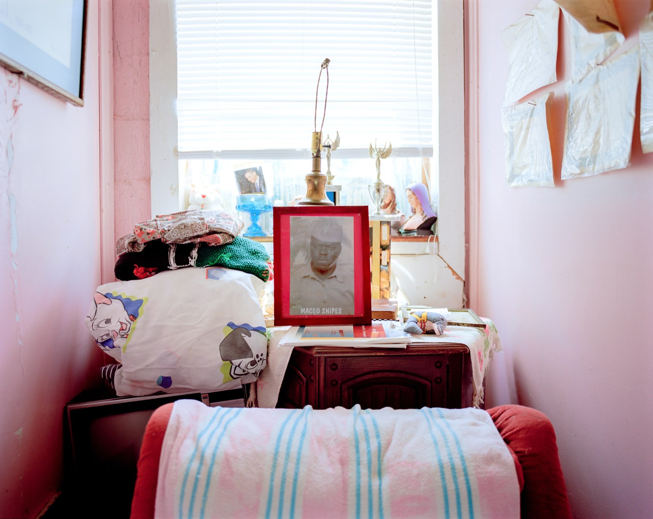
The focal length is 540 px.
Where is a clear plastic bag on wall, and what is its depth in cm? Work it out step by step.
Position in the image: (601, 117)
Edge pixels: (581, 176), (624, 52)
Size in pixels = √((624 − 581)² + (176 − 52)²) = 131 px
Real size ≈ 33.6 cm
Depth = focal length × real size ÷ size in pixels = 540 × 33.6 ÷ 131 = 138.5 cm
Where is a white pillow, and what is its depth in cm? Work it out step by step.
Position in the image: (181, 330)
Edge pixels: (91, 332), (263, 328)
Size in pixels = √((263 − 91)² + (332 − 328)²) = 172 px
Real size ≈ 52.6 cm
Depth = focal length × real size ÷ size in pixels = 540 × 52.6 ÷ 172 = 165.1 cm
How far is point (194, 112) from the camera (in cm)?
227.8
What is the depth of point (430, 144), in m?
2.30
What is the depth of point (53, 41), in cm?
170.5
